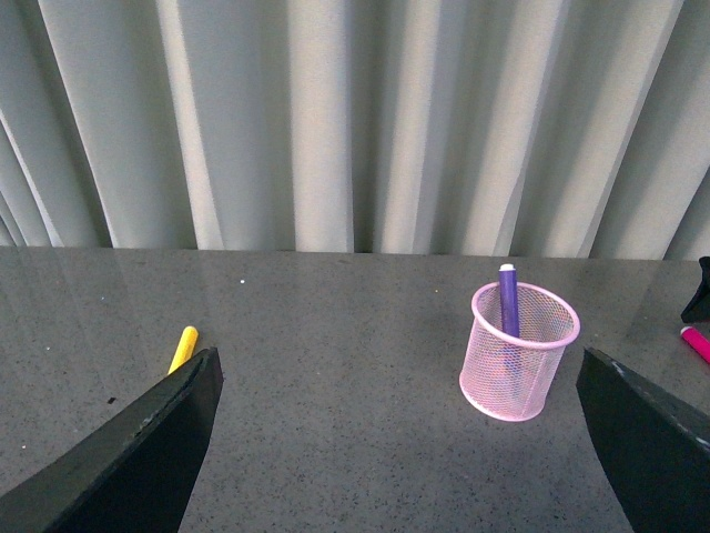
Query: Say how far the cup near (523, 356) is from the surface at (271, 338). (Unit: cm) Answer in JSON.
Result: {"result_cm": 26.4}
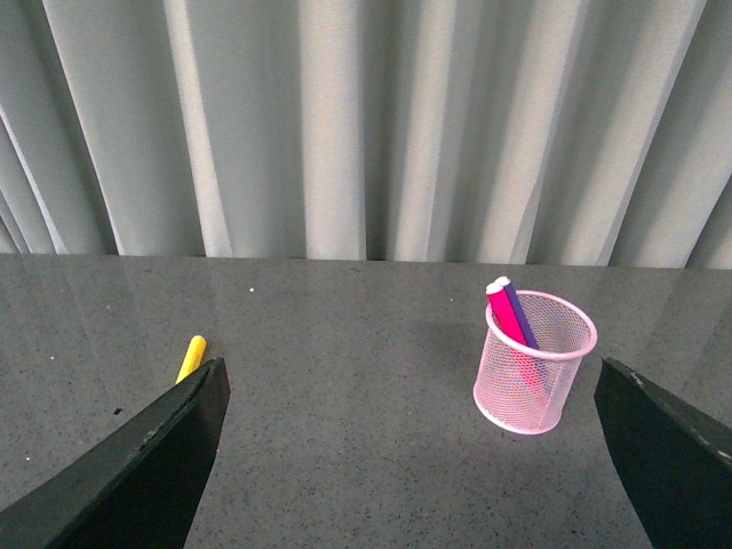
Query: Say how far the cup near (536, 383) is from the yellow marker near (191, 358). (Unit: cm) Answer in JSON.
Result: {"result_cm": 32.5}
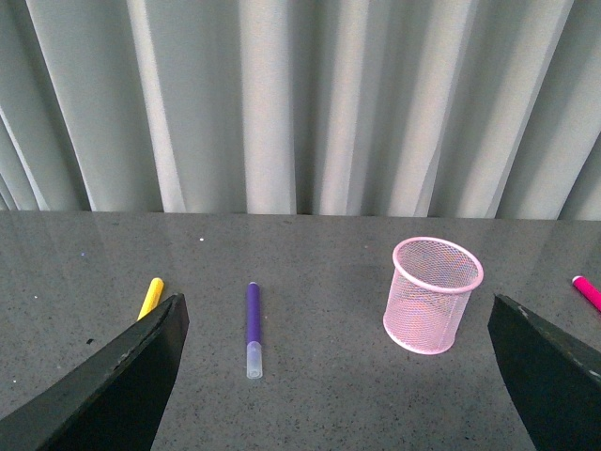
Query: Say how far the yellow pen near (151, 296) is from the surface at (123, 386). (Unit: cm) Answer in JSON.
Result: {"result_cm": 41.0}
